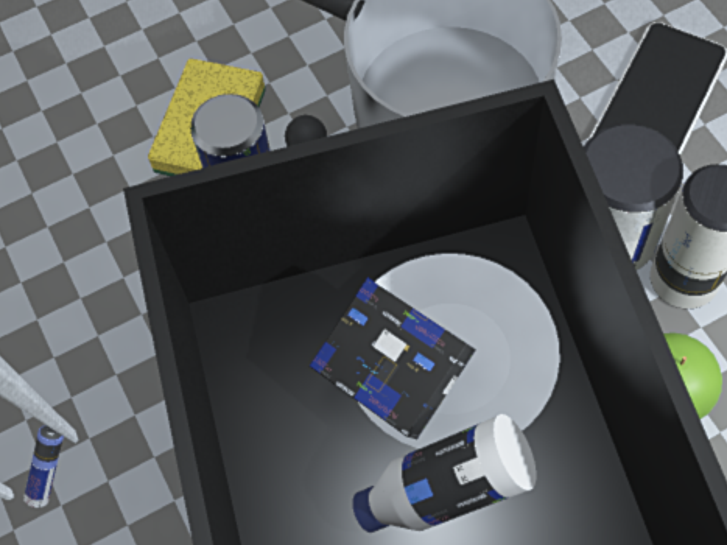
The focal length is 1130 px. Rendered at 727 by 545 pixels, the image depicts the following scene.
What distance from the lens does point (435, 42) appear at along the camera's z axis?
3.258 ft

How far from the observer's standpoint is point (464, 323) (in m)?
0.871

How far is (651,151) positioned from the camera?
2.659 ft

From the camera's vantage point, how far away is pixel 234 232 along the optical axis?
2.678 ft

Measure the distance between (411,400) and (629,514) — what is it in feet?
0.576

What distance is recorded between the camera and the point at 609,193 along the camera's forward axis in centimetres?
79.7

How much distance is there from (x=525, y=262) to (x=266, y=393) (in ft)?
0.745

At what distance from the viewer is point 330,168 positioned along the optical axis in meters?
0.775

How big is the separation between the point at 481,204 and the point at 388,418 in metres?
0.192

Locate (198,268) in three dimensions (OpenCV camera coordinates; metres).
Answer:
(-0.124, -0.003, 0.849)

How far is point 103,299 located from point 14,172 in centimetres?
15.1

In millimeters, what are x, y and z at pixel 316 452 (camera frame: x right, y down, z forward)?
(-34, 132, 836)

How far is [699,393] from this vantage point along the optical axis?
78.7cm

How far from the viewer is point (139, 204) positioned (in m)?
0.742

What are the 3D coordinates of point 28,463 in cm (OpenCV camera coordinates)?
(-24.9, 14.2, 84.6)

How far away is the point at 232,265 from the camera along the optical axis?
85.9 centimetres
